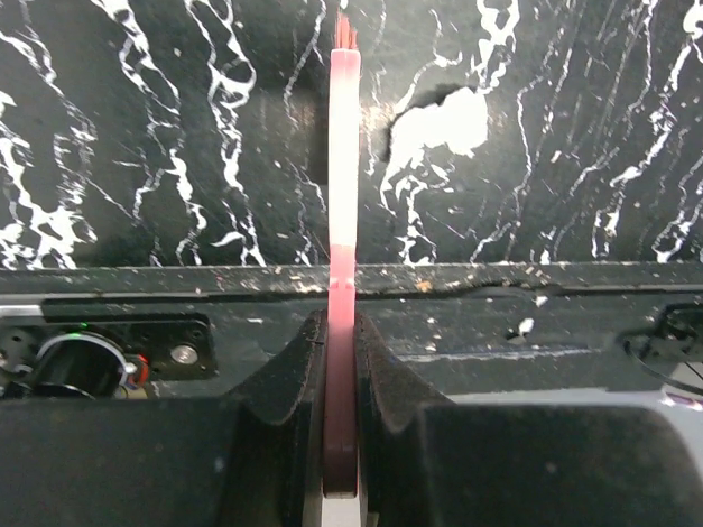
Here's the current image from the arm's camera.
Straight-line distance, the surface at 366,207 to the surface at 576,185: 0.156 m.
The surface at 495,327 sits 0.398 m from the camera.
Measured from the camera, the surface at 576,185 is 0.323 m away.
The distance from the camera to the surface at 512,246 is 0.347 m.
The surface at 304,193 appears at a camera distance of 0.305 m.
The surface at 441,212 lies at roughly 0.324 m from the camera.
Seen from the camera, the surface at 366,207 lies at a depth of 0.315 m.
